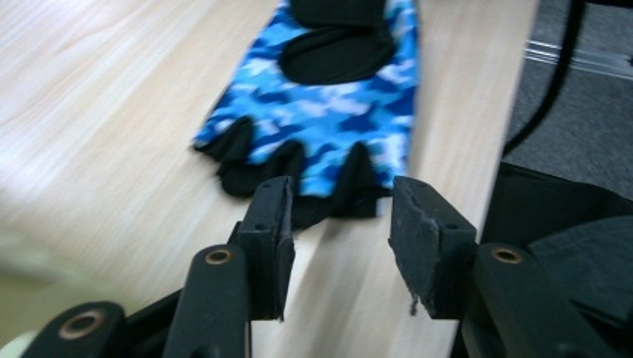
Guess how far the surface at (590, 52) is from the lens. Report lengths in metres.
1.043

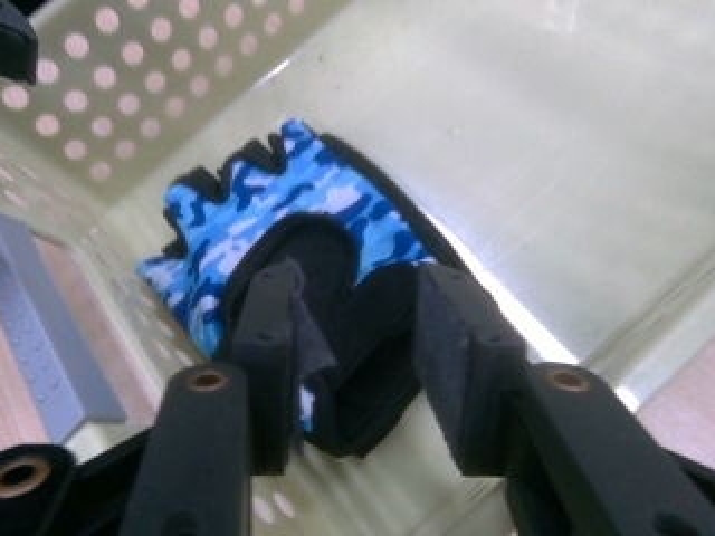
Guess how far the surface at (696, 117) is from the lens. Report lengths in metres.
0.182

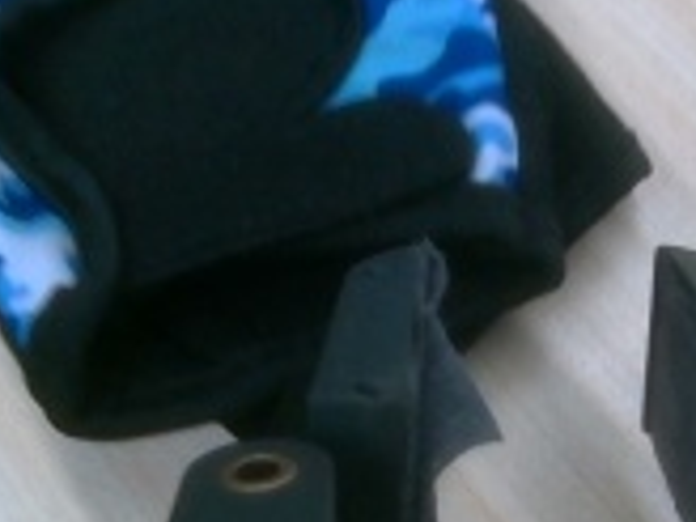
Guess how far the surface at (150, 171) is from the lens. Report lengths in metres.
0.110

